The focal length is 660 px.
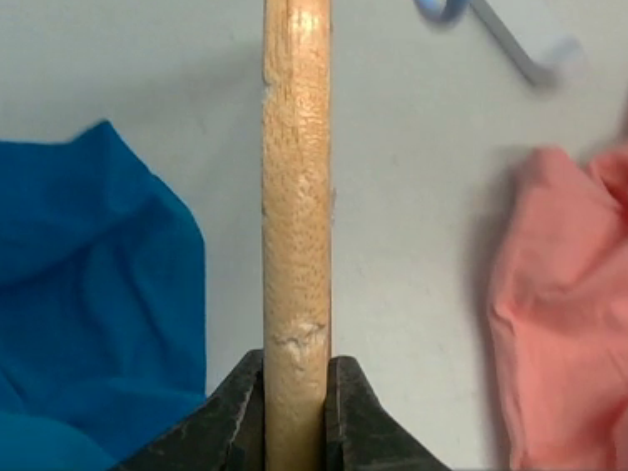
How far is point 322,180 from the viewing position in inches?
4.30

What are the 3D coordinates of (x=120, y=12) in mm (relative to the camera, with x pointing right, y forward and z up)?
(-121, 424, 139)

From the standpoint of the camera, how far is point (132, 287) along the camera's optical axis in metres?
0.377

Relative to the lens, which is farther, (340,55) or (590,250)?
(340,55)

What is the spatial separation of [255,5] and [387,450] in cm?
38.7

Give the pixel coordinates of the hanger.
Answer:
[297,172]

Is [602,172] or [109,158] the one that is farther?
[602,172]

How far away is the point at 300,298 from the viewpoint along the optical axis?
109 mm

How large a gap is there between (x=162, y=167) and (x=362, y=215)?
0.411ft

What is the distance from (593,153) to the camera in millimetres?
421

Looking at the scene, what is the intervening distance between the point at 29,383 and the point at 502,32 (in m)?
0.352

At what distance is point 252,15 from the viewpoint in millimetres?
428

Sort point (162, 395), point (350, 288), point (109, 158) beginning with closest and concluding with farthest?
point (162, 395)
point (109, 158)
point (350, 288)

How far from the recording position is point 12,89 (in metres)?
0.409

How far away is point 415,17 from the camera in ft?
1.424

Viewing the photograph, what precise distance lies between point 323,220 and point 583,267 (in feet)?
0.969

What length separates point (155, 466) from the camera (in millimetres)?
81

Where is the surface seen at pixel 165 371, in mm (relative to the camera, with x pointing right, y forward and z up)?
(-84, 367, -78)
